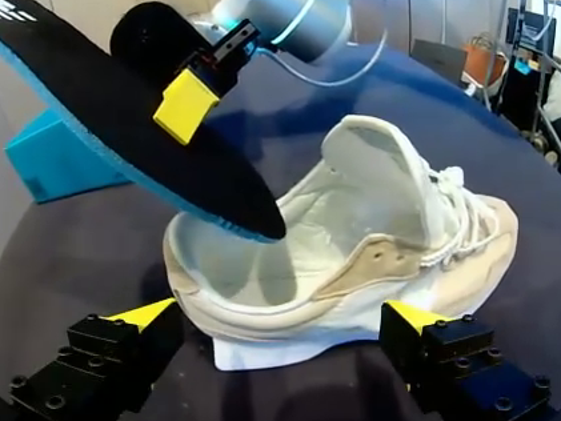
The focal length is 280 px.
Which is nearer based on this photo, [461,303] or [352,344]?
[461,303]

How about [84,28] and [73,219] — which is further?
[84,28]

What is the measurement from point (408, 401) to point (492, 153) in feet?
1.212

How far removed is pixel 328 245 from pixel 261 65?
0.739 metres

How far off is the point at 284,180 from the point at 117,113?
0.273 metres

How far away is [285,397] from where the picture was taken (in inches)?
6.85

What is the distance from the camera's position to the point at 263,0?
0.267 m

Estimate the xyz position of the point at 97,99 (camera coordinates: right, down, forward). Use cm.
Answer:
(-6.8, -4.1, 8.3)

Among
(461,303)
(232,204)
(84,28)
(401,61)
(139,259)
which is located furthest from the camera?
(84,28)

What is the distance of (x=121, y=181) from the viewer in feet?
1.334

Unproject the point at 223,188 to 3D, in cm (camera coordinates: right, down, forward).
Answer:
(-2.6, -1.0, 12.7)

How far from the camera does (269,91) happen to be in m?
0.598

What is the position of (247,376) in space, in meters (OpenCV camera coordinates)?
(-0.026, 0.128, 0.189)

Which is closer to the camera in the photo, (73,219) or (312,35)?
(312,35)

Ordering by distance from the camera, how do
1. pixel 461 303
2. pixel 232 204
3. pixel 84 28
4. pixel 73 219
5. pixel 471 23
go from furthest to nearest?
pixel 84 28, pixel 471 23, pixel 73 219, pixel 461 303, pixel 232 204

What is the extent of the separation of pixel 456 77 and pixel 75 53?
1.607 metres

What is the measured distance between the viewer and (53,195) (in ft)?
1.331

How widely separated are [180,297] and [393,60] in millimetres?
831

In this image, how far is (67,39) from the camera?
3.26 inches

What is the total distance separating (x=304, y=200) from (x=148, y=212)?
247 millimetres

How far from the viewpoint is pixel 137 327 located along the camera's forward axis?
0.078 m

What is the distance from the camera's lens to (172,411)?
16.9 cm

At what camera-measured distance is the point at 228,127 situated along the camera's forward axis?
1.602ft
